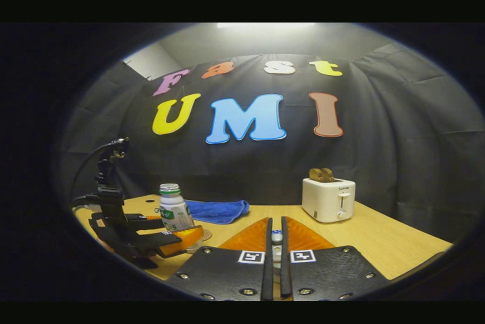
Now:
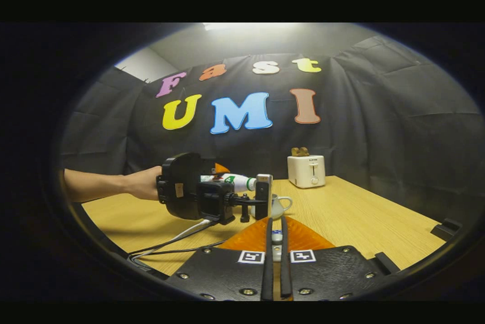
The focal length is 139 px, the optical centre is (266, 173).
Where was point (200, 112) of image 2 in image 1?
[196, 115]
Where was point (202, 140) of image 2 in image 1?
[195, 151]
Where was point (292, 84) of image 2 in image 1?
[310, 87]
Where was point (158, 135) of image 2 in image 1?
[147, 140]
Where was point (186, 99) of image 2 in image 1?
[183, 98]
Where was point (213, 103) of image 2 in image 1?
[213, 104]
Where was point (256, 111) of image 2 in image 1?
[266, 117]
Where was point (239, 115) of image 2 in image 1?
[244, 121]
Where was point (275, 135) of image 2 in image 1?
[288, 149]
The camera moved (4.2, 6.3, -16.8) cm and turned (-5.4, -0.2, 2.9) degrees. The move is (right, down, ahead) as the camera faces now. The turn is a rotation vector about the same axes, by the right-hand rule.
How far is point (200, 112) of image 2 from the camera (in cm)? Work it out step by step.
Match in image 1: (196, 115)
Lens distortion: too large to triangulate
Depth ≈ 69.4 cm
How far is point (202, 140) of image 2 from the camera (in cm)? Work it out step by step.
Match in image 1: (195, 151)
Lens distortion: too large to triangulate
Depth ≈ 72.5 cm
